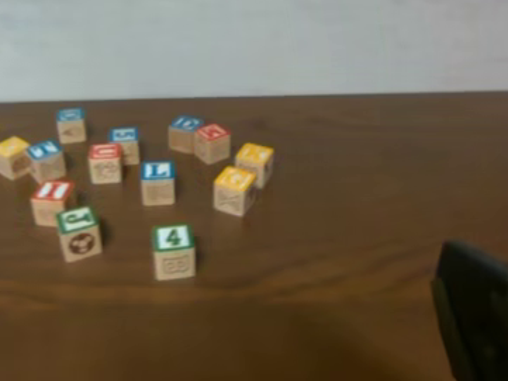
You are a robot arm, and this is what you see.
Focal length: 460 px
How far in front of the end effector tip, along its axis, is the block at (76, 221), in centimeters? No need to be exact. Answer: Approximately 23 cm.
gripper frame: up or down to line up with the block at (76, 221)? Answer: You'd move down.
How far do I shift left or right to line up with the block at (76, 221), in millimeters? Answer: 94 mm left, roughly.
